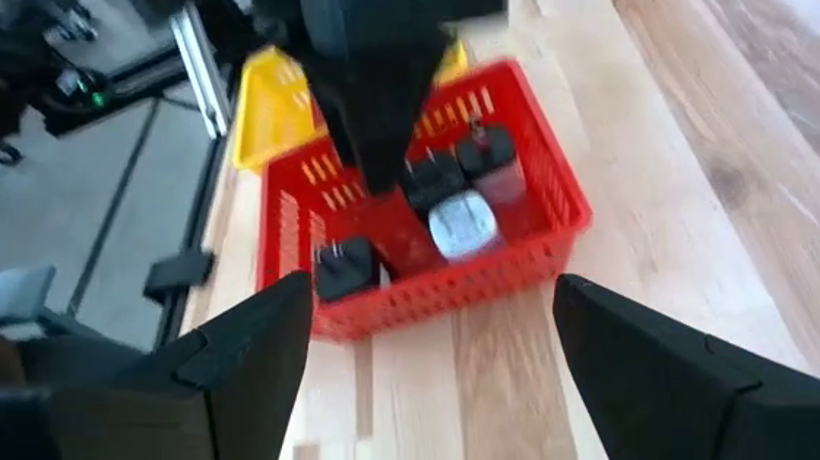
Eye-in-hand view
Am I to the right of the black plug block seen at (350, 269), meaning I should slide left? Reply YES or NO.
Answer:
YES
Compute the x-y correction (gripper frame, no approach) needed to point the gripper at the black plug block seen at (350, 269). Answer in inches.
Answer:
left by 1.2in, down by 2.1in
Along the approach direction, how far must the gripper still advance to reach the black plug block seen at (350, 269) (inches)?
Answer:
about 4.5in
